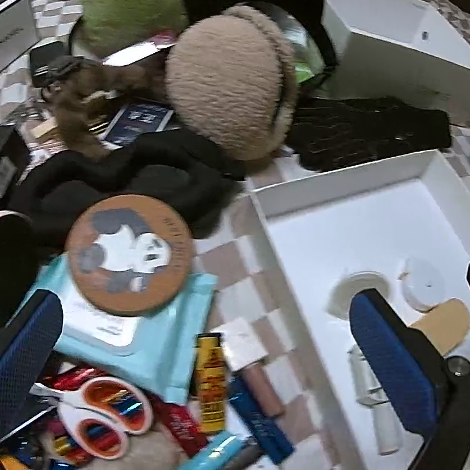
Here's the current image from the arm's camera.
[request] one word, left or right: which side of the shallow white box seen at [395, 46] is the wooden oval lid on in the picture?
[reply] left
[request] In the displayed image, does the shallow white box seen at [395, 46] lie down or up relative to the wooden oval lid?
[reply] up
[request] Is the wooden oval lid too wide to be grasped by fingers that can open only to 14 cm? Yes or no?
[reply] no
